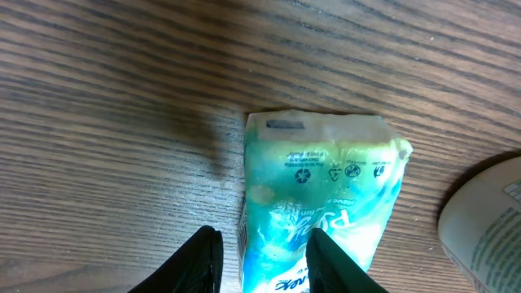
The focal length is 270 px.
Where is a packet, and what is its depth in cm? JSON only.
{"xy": [326, 159], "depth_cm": 8.4}
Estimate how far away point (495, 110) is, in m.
0.104
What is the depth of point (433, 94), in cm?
9.9
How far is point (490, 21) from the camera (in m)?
0.088
